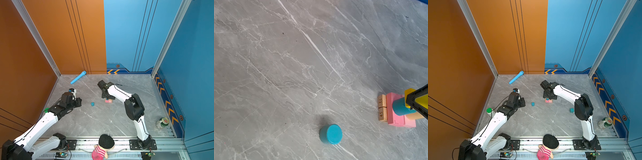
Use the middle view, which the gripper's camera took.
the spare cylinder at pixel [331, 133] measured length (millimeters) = 38
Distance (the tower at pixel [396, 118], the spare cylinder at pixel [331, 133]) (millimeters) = 144
